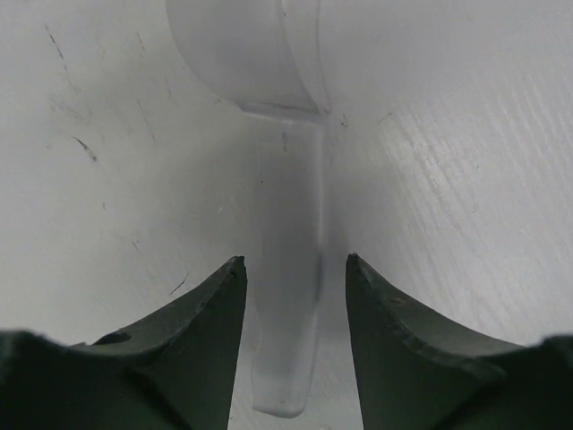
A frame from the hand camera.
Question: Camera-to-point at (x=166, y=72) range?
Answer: 6.0 inches.

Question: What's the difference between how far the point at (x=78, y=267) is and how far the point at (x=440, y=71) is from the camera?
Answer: 1.5 inches.

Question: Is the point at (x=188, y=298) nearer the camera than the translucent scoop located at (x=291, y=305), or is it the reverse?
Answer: The point at (x=188, y=298).

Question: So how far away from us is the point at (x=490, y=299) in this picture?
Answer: 5.8 inches.

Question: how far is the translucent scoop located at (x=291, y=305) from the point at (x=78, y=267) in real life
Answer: 3.8 inches.

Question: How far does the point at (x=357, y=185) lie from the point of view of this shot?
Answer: 5.8 inches.

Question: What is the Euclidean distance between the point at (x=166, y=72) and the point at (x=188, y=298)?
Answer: 3.7 inches.

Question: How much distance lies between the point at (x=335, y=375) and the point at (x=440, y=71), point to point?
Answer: 5.0 inches.

